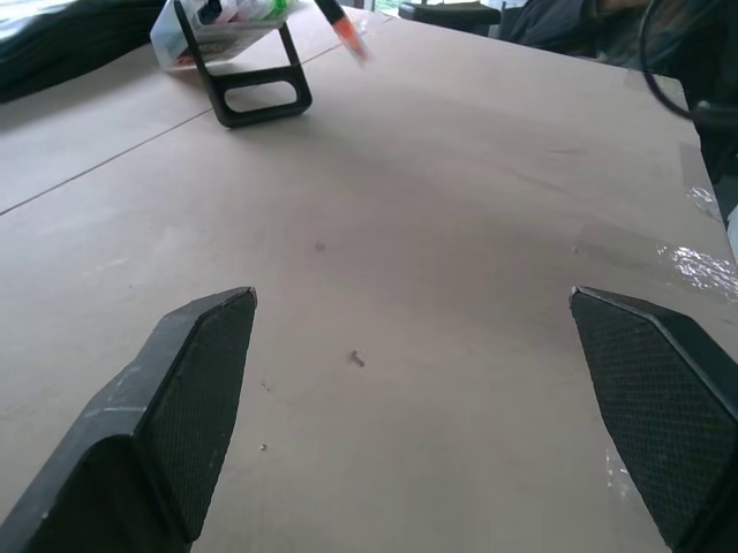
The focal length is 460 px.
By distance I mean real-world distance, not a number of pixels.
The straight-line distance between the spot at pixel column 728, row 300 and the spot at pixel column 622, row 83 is 36.1 cm.
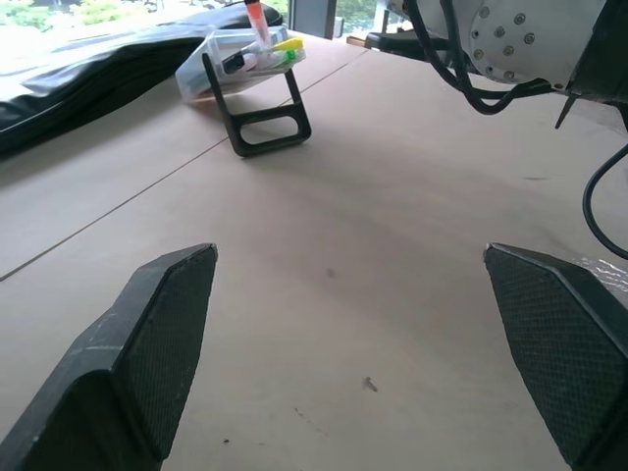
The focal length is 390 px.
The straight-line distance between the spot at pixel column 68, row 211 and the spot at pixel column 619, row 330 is 29.0 cm.
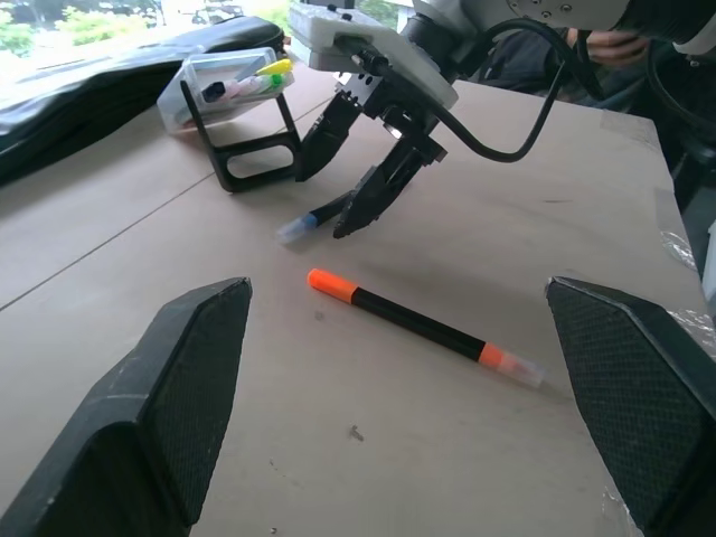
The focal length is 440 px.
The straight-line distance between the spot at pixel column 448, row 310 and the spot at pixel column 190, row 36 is 48.5 cm.
